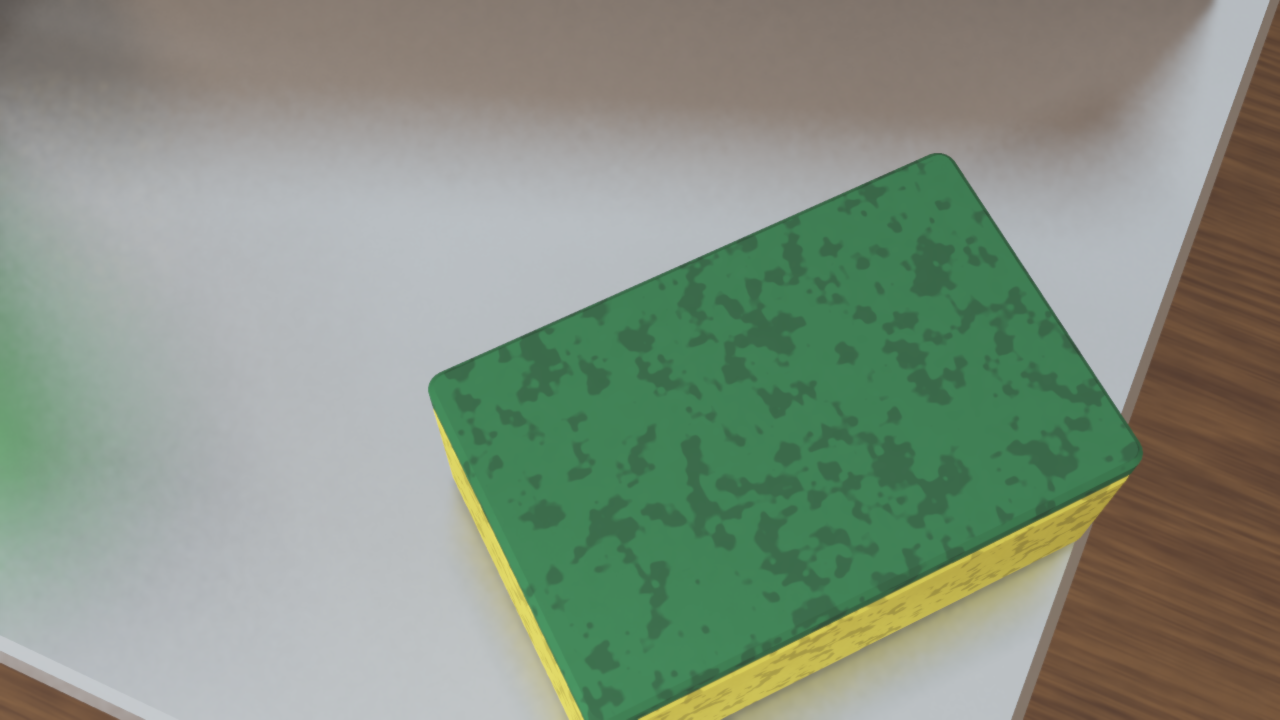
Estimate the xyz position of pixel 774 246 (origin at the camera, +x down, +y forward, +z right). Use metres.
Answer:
(-0.017, 0.259, 0.021)

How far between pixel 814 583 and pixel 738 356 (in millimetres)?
36

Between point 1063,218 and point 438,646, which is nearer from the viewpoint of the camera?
point 438,646

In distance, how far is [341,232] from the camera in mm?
303

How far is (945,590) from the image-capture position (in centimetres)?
26.1

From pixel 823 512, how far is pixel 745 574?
0.015 metres

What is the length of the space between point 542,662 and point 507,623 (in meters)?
0.010

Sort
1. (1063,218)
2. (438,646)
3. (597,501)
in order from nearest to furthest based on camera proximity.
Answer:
(597,501), (438,646), (1063,218)

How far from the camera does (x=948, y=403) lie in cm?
24.9

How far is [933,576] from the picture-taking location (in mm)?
246

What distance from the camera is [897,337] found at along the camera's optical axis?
253 millimetres

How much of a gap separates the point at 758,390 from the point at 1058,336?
0.046m

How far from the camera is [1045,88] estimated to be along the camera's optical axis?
31.6cm

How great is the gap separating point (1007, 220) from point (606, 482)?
10.3 centimetres

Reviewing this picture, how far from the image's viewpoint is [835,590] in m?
0.237

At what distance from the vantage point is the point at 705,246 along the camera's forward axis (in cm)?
30.2

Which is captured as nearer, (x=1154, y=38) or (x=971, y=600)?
(x=971, y=600)

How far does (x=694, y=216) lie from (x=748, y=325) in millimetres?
55

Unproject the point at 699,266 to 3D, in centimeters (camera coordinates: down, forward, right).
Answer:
(-1.4, 25.8, 0.9)

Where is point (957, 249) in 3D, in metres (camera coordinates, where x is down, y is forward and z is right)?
(-0.017, 0.259, 0.049)

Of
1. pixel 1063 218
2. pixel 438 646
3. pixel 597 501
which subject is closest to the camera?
pixel 597 501

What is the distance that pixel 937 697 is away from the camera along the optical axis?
0.270 m
